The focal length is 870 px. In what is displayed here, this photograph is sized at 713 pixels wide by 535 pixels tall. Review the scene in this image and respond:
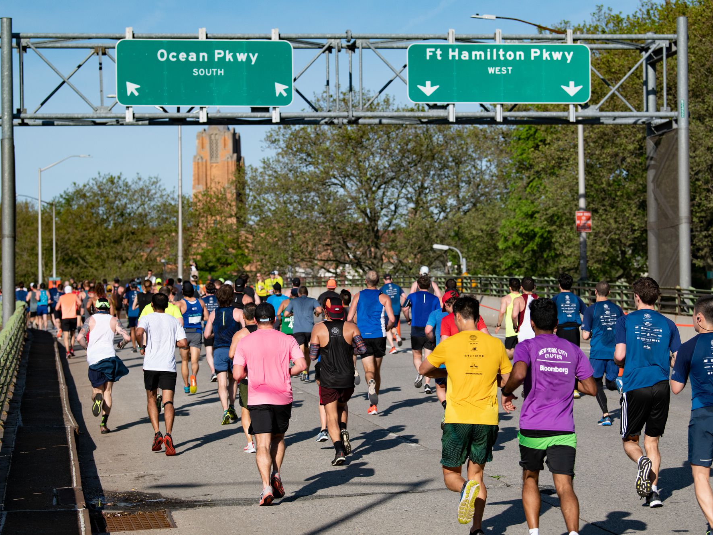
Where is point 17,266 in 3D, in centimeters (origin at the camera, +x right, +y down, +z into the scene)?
(-2870, -7, 7445)

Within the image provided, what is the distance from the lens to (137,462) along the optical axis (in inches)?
373

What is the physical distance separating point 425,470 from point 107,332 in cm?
490

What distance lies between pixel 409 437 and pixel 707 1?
1094 inches

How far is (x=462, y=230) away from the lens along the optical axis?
51847mm

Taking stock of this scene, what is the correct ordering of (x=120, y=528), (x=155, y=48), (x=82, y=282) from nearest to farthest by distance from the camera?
(x=120, y=528), (x=155, y=48), (x=82, y=282)

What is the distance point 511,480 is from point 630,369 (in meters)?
1.70

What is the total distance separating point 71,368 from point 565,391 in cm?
1591

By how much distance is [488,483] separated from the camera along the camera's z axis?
26.5ft

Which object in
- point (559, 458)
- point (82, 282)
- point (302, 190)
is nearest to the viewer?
point (559, 458)

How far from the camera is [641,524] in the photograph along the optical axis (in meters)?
6.53

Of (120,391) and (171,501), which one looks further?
(120,391)

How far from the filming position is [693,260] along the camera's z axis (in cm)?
3526

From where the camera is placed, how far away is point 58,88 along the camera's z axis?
64.9ft

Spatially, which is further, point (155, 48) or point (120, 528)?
point (155, 48)

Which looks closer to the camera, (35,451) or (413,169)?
(35,451)

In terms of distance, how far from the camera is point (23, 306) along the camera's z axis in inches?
994

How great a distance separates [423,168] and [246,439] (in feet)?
131

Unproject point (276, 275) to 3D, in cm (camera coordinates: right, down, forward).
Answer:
(-205, 19, 2236)

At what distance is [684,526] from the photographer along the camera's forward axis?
21.2 feet

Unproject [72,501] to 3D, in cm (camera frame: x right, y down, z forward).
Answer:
(-228, 187, 704)

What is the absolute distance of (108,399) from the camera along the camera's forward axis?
37.8ft

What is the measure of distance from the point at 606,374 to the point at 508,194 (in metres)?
47.0
